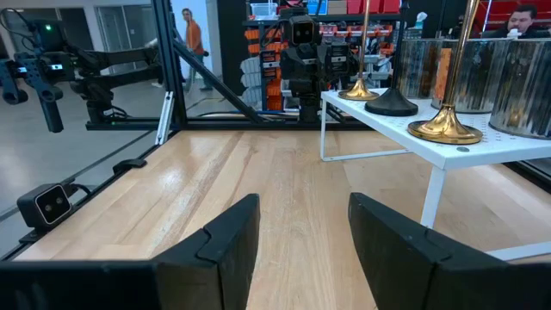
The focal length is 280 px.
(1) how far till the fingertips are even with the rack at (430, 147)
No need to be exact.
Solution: about 14cm
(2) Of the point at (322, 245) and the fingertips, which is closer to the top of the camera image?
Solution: the fingertips
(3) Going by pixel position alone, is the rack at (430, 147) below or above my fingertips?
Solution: above
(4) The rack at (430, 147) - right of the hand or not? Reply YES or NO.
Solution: YES
